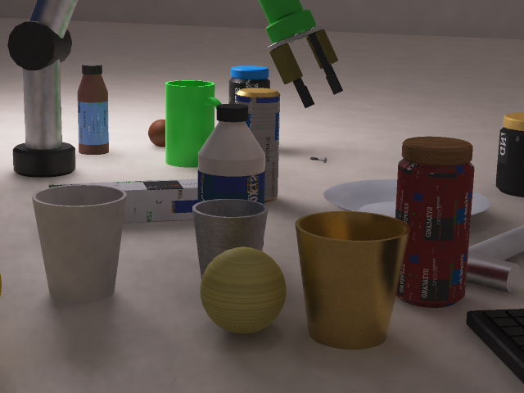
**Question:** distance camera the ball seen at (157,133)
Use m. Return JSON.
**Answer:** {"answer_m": 1.48}

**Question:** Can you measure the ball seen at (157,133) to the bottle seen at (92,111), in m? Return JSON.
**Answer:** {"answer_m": 0.11}

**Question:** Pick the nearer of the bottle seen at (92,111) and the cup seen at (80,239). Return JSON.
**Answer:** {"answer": "cup"}

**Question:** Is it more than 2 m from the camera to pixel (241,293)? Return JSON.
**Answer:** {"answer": false}

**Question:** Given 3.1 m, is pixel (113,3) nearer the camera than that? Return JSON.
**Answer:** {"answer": false}

